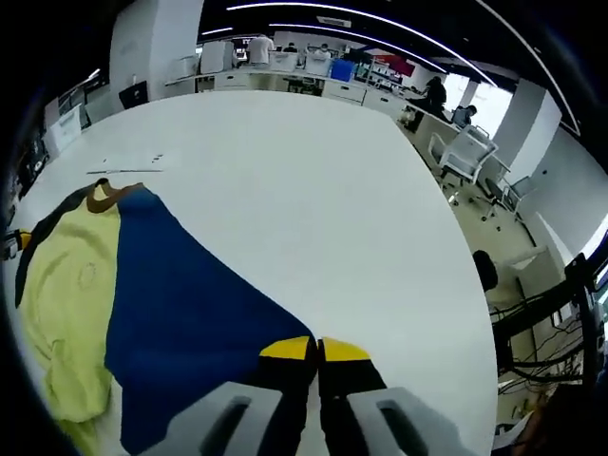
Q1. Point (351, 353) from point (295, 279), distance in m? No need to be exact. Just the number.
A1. 0.08

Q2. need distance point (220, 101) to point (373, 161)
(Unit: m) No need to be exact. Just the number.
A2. 0.51

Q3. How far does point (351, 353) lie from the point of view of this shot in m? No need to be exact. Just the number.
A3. 0.09

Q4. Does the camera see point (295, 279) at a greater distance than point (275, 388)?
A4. Yes.

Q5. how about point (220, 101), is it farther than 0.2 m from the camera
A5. Yes.

